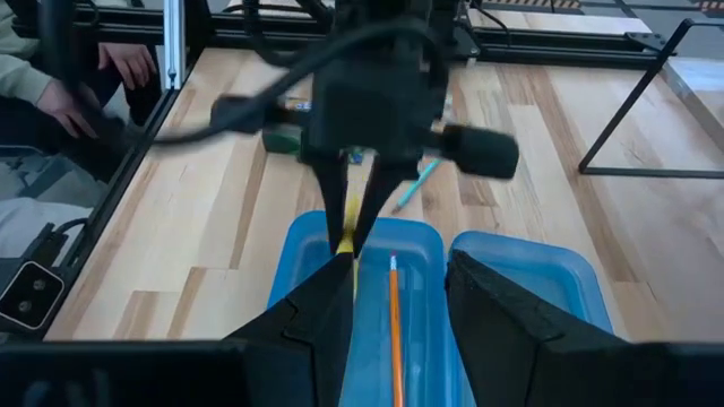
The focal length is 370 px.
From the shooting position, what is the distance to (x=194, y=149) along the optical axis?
43.1cm

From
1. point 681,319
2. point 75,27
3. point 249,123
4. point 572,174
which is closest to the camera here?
point 249,123

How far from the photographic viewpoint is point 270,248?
0.36 m

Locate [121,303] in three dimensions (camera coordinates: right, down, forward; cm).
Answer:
(-21.2, 8.5, 31.4)

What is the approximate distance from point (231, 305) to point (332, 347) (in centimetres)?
27.6

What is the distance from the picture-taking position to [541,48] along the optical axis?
581 millimetres

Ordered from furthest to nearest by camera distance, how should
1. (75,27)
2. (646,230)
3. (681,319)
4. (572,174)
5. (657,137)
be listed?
1. (75,27)
2. (657,137)
3. (572,174)
4. (646,230)
5. (681,319)

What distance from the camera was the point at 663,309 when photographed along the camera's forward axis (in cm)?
33.4

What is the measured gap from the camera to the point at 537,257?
0.35 m

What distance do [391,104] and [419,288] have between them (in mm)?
212

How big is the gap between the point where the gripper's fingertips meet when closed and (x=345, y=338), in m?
0.03

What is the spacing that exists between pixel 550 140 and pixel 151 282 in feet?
1.57

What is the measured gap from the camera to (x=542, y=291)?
1.108ft

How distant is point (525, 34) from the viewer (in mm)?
600

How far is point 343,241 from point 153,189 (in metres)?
0.25

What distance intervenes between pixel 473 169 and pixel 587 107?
0.40 m

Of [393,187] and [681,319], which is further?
[681,319]

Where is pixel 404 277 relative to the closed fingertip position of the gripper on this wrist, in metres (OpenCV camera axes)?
(0.026, 0.049, 0.233)

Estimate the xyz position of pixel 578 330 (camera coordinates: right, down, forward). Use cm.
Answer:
(3.5, 2.1, 6.0)

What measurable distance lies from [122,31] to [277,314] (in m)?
0.66

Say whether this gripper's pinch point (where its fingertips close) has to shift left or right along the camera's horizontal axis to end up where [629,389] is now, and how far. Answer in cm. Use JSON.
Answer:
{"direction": "right", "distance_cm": 1.9}

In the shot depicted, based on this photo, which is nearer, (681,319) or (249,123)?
(249,123)

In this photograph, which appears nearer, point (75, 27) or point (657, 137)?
point (657, 137)

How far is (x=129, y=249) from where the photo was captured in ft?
1.14

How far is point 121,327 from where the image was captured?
30.2cm

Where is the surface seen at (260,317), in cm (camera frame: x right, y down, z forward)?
(-1.9, 2.0, 6.6)

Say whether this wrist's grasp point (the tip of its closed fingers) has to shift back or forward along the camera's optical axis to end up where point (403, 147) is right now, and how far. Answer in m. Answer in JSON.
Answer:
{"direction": "forward", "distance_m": 0.066}
